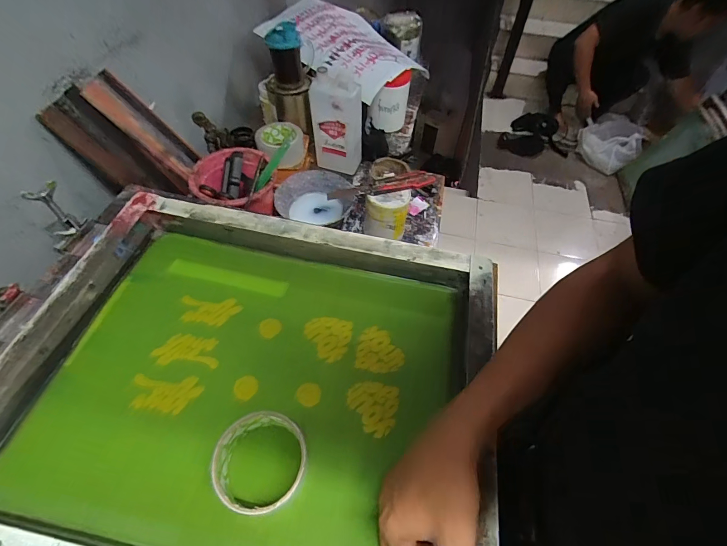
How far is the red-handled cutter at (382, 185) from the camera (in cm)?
65.4
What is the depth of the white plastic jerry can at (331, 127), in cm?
78.7
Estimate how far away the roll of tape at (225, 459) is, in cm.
34.3
